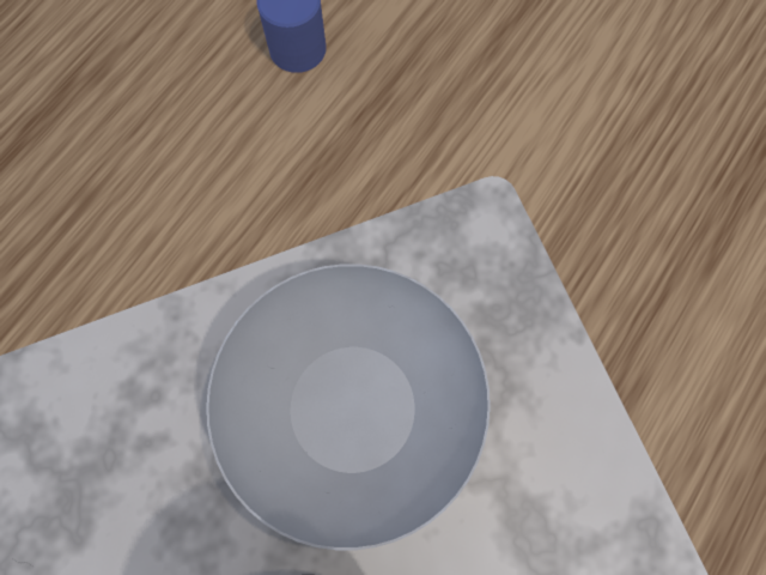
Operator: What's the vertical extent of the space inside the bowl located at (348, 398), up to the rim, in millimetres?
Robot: 40 mm
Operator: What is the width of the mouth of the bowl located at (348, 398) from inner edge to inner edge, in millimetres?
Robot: 117 mm
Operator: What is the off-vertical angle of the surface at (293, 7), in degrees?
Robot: 90°
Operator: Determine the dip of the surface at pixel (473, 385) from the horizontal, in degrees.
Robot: 62°
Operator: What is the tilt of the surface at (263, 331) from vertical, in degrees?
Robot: 33°
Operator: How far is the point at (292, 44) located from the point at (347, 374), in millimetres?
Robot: 180 mm
